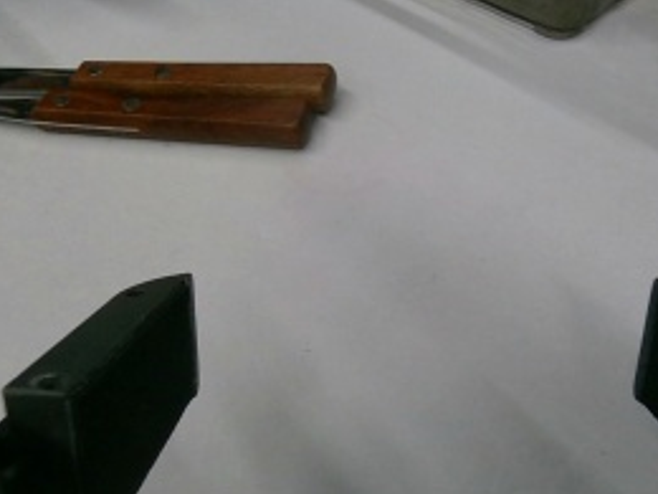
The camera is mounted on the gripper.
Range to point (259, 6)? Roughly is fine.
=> Around 24 centimeters.
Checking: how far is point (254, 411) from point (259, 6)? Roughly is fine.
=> Straight line: 18 centimeters.
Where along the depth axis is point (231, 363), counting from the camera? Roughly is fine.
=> 14 centimeters from the camera.
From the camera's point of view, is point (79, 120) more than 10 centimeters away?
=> Yep
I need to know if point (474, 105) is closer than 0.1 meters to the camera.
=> Nope
